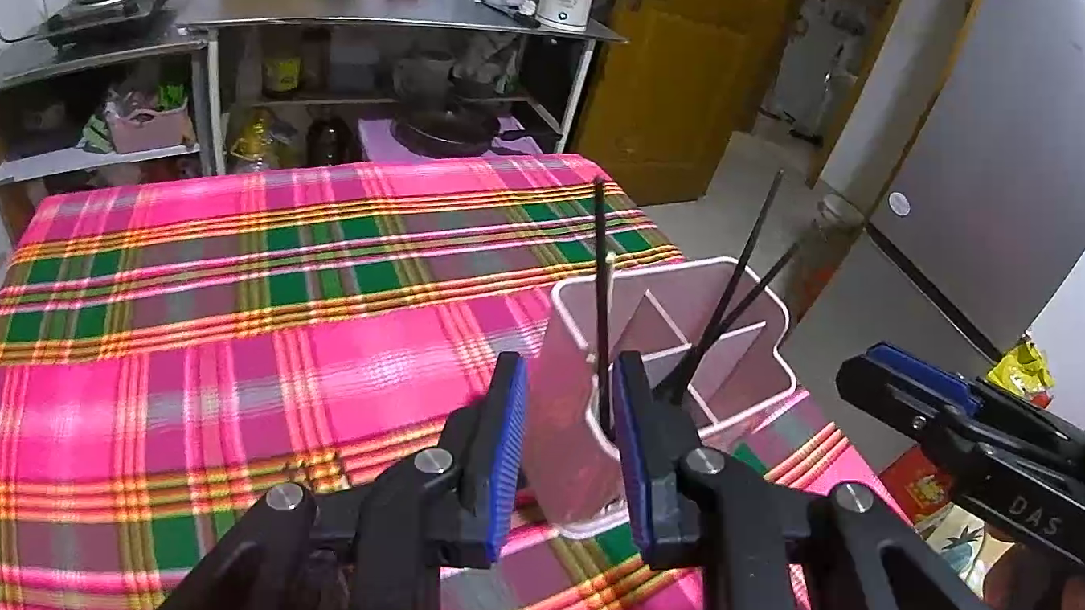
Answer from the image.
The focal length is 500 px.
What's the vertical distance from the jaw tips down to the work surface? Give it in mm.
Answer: The drop is 206 millimetres.
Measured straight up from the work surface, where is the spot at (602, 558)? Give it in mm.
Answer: It's 0 millimetres up.
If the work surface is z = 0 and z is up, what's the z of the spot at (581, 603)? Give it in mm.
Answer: It's 0 millimetres up.
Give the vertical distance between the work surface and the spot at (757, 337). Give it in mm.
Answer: It's 109 millimetres up.
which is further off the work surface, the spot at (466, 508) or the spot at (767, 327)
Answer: It's the spot at (466, 508).
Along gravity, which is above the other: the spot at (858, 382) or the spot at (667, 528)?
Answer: The spot at (667, 528) is higher.
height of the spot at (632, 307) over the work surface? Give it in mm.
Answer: Its height is 107 millimetres.
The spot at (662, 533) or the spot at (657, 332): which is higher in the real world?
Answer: The spot at (662, 533) is higher.
